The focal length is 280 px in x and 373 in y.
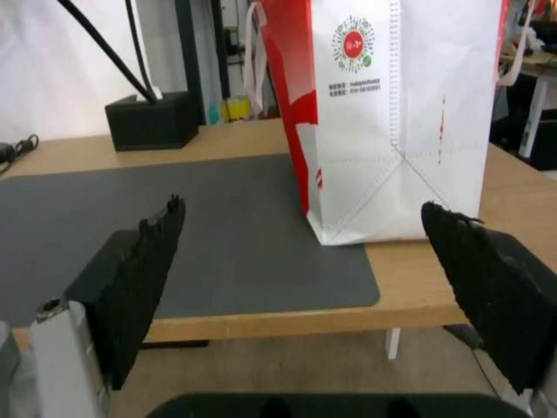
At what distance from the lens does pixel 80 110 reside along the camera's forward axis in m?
0.92

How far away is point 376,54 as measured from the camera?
1.060 ft

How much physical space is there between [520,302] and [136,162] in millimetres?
779

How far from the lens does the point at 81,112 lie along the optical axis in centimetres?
92.4

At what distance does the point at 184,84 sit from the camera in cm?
111.2

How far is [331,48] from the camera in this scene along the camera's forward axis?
328 mm

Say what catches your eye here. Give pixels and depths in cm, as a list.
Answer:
- black tissue box (150, 119): 73.4 cm

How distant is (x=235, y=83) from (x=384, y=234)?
1769mm

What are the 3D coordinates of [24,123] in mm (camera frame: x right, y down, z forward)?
(-868, -221, 945)

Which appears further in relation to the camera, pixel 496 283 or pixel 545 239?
pixel 545 239

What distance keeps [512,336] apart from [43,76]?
120.7cm

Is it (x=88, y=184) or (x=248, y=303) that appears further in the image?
(x=88, y=184)

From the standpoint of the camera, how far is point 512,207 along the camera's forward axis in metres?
0.44

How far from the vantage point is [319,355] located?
123.7cm

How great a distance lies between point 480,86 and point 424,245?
0.542 ft

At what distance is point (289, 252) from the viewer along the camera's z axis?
1.365 ft

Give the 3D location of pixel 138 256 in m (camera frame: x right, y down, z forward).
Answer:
(-0.046, 0.011, 0.090)

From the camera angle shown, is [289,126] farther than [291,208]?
No
